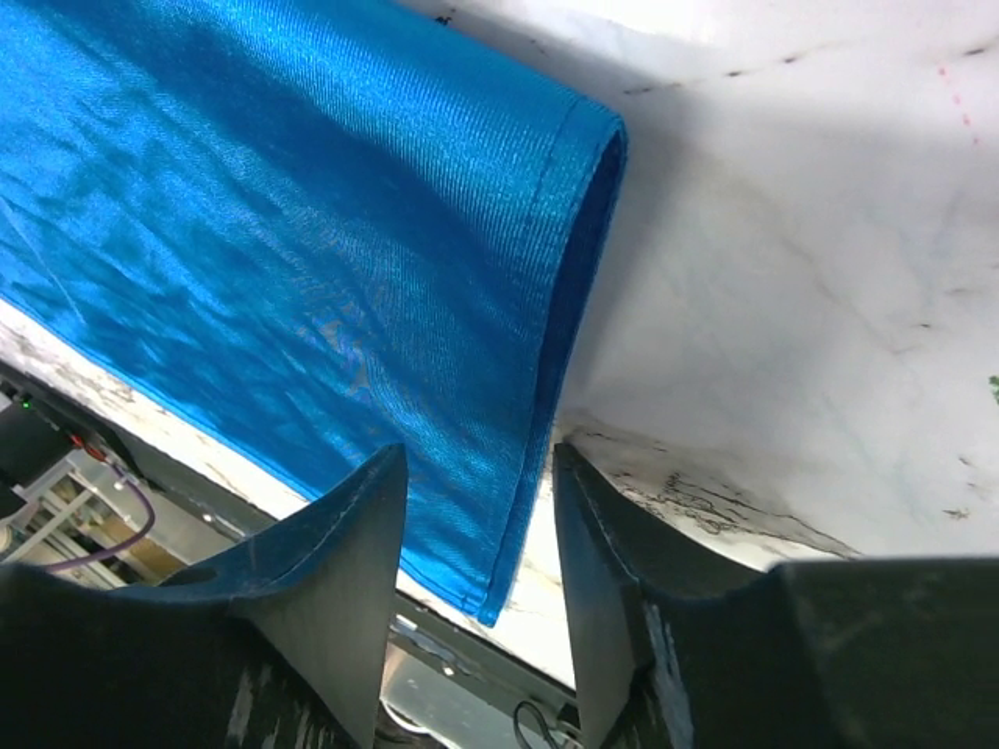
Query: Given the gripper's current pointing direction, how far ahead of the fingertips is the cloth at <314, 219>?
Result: About 2.5 cm.
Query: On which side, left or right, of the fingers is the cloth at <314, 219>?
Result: Left.
